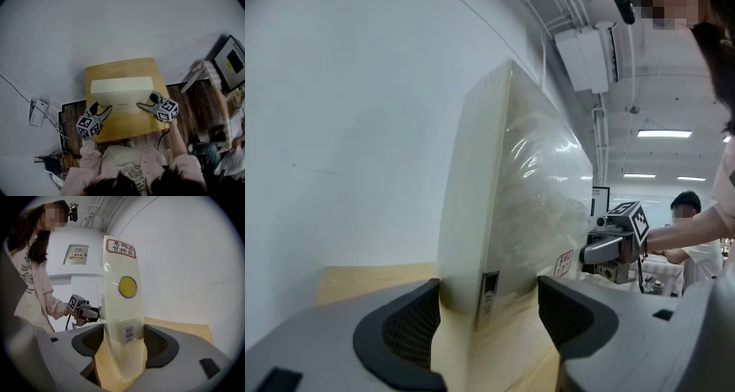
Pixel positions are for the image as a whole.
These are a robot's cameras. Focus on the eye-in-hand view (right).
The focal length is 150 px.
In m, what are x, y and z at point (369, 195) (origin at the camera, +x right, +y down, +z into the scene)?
(-0.322, -0.007, 0.328)

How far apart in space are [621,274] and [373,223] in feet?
1.917

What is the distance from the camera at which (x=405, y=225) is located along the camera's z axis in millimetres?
405

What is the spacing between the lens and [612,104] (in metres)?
2.098

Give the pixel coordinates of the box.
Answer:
(502, 203)

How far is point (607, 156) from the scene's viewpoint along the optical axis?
9.506 feet

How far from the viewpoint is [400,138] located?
0.382m

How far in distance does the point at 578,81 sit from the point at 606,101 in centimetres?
132.7

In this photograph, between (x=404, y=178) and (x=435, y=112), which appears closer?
(x=404, y=178)

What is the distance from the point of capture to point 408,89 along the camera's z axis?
376 mm

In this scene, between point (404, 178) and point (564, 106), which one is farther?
point (564, 106)

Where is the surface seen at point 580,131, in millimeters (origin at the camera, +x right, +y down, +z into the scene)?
(1785, -1319, 2521)

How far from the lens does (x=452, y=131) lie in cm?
51.3

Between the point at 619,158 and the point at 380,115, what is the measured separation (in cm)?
559.4

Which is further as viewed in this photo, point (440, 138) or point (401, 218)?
point (440, 138)

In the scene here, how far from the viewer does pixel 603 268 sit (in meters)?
0.222

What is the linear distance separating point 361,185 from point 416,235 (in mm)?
222

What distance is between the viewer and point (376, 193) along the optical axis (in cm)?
34.4
